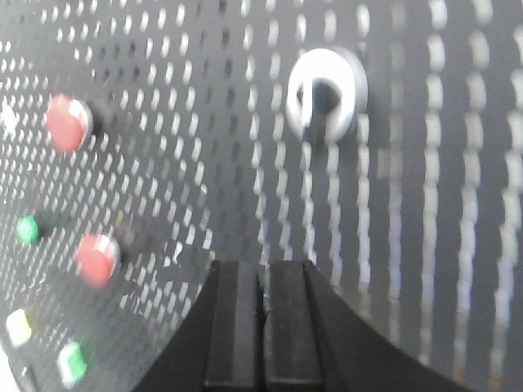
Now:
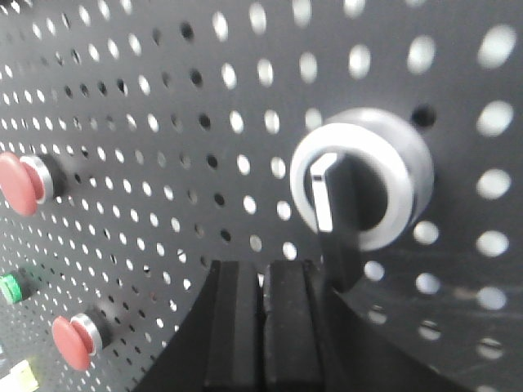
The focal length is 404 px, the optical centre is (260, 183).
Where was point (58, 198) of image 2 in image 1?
[93, 136]
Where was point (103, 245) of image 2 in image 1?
[133, 171]
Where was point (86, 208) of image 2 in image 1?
[120, 142]
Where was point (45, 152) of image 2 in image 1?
[88, 98]
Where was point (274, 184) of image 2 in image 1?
[274, 105]
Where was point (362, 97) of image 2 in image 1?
[332, 43]
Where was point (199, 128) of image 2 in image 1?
[223, 70]
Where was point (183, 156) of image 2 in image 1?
[209, 91]
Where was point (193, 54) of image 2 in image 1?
[223, 17]
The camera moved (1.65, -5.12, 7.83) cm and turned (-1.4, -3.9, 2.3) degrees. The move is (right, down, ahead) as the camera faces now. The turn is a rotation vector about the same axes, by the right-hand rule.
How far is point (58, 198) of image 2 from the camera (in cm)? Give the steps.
In image 1: (93, 136)
Lens distortion: small
With the camera's turn undone = (93, 136) rotated by (1.4, 3.9, -2.3) degrees = (122, 133)
Disparity in y = 133 − 198 = -65 px
Pixels from centre = 133 − 183 = -50 px
Depth = (focal length × move down − pixels from centre × move ahead) ÷ disparity = (404 × (-5.12) − (-50) × 7.83) ÷ (-65) = (-2068.48 − (-391.5)) ÷ (-65) = -1676.98 ÷ (-65) = 25.8 cm
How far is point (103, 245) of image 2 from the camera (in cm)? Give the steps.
In image 1: (133, 171)
Lens distortion: small
With the camera's turn undone = (133, 171) rotated by (1.4, 3.9, -2.3) degrees = (162, 166)
Disparity in y = 166 − 245 = -79 px
Pixels from centre = 166 − 183 = -17 px
Depth = (focal length × move down − pixels from centre × move ahead) ÷ disparity = (404 × (-5.12) − (-17) × 7.83) ÷ (-79) = (-2068.48 − (-133.11)) ÷ (-79) = -1935.37 ÷ (-79) = 24.5 cm
